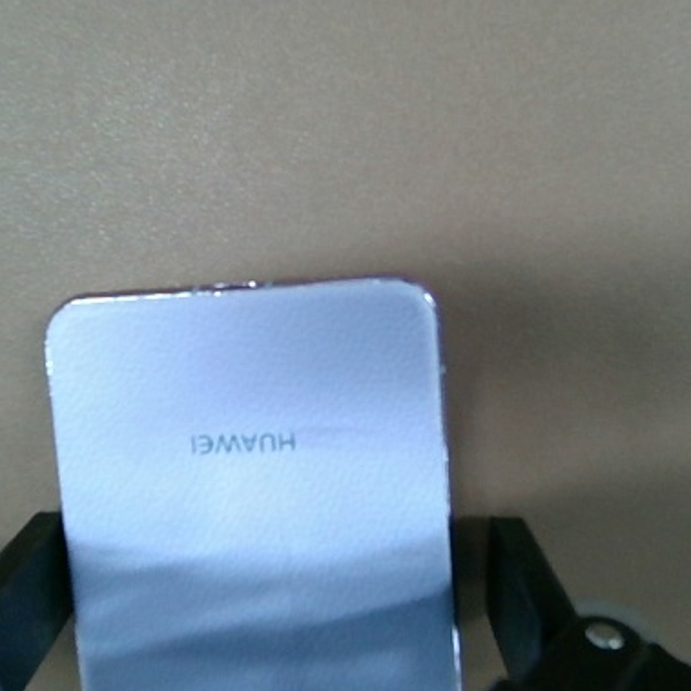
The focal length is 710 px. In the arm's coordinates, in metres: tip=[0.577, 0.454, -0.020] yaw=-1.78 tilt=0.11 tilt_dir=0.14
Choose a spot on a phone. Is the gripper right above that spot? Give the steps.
Phone: pixel (254, 496)
Where the gripper would land: (288, 534)
Error right in the image ≈ -0.003 m
Error up in the image ≈ 0.019 m
Image right, in the arm's axes = (cos(yaw), sin(yaw)) = (cos(-1.78), sin(-1.78)) = (-0.208, -0.978)
Image up, in the arm's axes = (-sin(yaw), cos(yaw)) = (0.978, -0.208)
Move = error right * image right + error up * image up = -0.003 * (-0.208, -0.978) + 0.019 * (0.978, -0.208) = (0.019, -0.001) m
New position = tip + move = (0.577, 0.454) + (0.019, -0.001) = (0.596, 0.453) m
Distance to move = sqrt(0.019^2 + (-0.001)^2) = 0.019 m
Lined up (within 0.02 m)? 0.019 < 0.02, so yes
